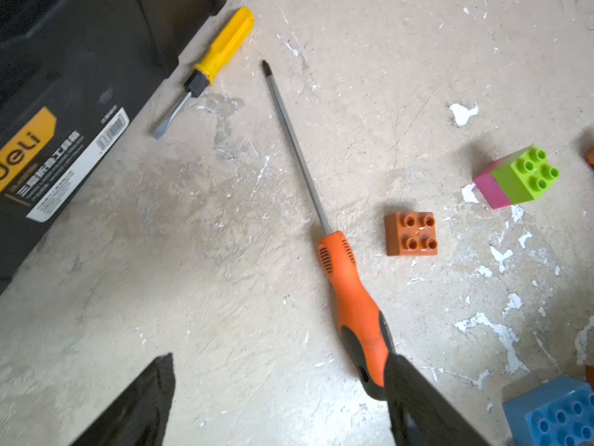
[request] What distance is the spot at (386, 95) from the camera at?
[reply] 26.4 centimetres.
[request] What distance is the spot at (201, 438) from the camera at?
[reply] 19.6 centimetres.
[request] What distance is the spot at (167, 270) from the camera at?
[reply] 20.6 centimetres.
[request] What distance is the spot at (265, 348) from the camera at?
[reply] 21.2 centimetres.
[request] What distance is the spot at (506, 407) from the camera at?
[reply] 24.1 centimetres.
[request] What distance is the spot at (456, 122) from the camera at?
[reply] 27.4 centimetres.
